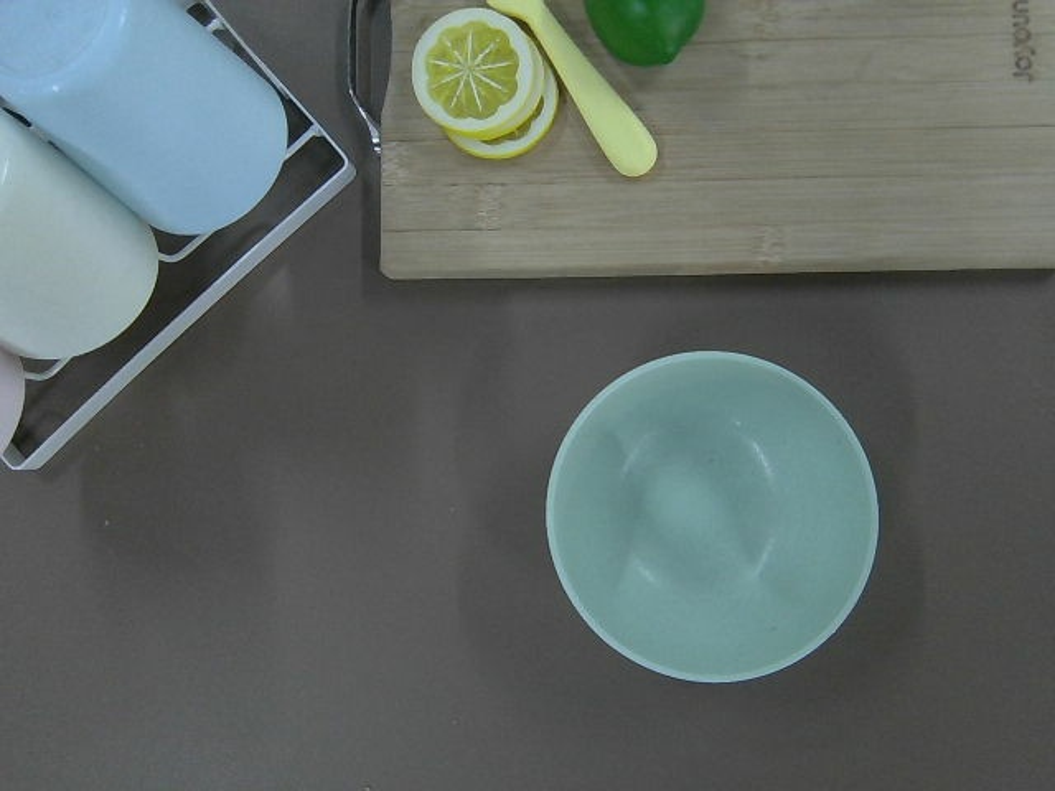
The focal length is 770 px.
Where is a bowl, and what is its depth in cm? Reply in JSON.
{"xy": [712, 506], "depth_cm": 37.3}
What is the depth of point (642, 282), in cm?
38.3
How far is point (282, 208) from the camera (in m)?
0.393
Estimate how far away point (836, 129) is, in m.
0.369
